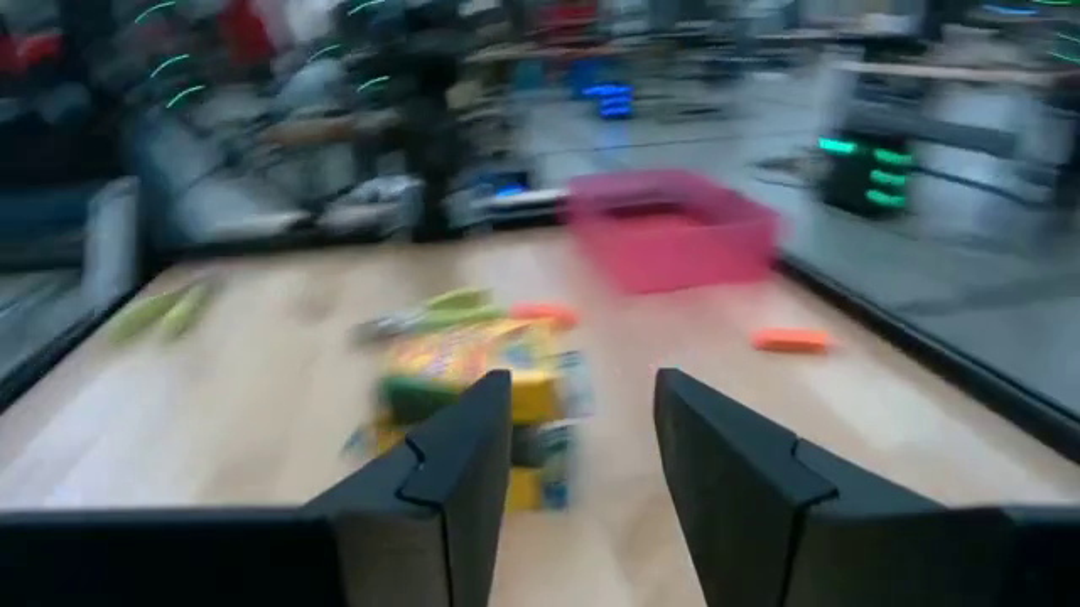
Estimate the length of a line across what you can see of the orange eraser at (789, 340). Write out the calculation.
True span ≈ 6.0 cm
Edge pixels: (753, 340), (829, 340)
Span in pixels = 829 − 753 = 76 px
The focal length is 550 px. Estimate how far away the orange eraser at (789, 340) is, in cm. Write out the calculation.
Depth = focal length × true span ÷ span in pixels = 550 × 6.0 ÷ 76 = 43.4 cm
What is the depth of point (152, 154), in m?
0.665
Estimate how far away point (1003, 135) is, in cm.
280.1
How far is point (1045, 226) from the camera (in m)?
2.757
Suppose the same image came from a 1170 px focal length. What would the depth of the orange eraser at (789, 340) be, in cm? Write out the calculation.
Depth = focal length × true span ÷ span in pixels = 1170 × 6.0 ÷ 76 = 92.4 cm
